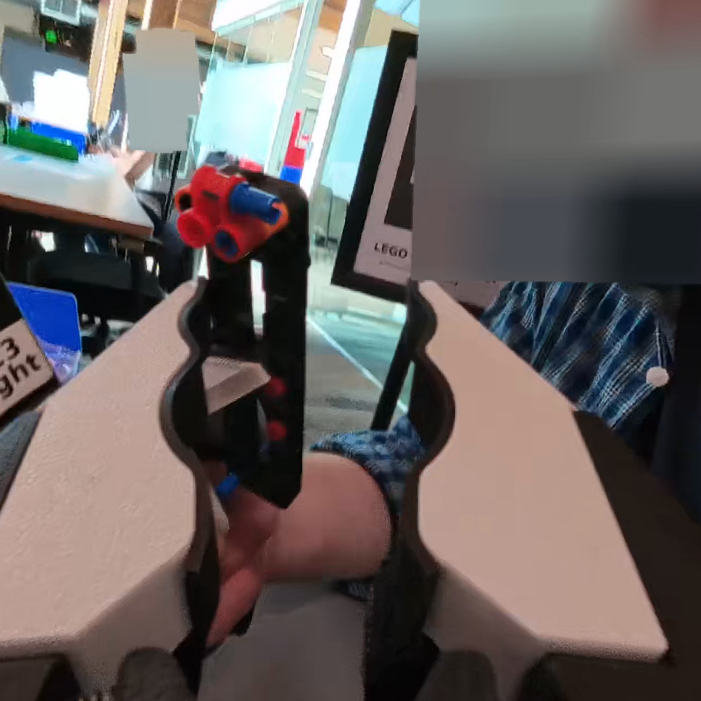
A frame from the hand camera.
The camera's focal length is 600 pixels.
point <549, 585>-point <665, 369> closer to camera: point <549, 585>
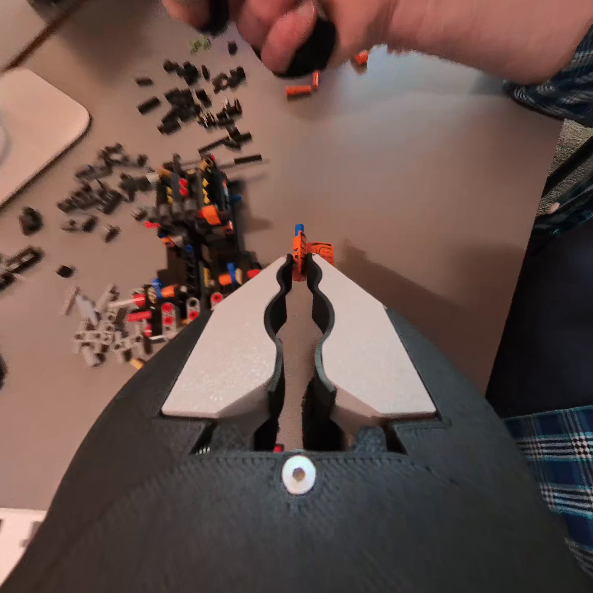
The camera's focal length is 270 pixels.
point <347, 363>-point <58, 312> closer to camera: point <347, 363>
